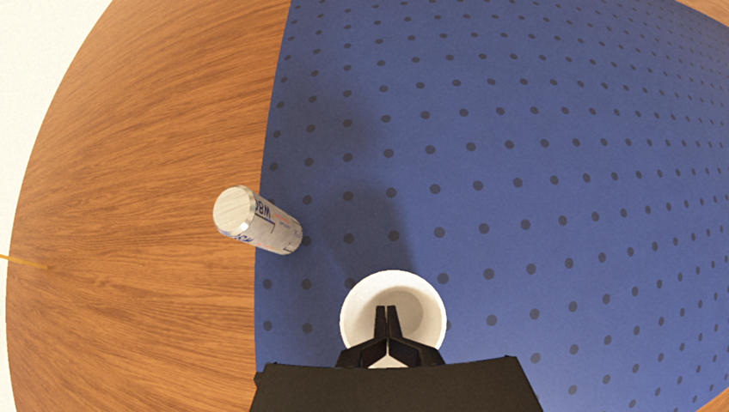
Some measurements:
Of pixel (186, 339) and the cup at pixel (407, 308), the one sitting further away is pixel (186, 339).
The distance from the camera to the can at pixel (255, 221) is 0.274 meters.
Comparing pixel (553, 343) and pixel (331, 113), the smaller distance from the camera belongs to pixel (553, 343).
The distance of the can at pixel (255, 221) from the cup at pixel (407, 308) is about 0.202 meters.
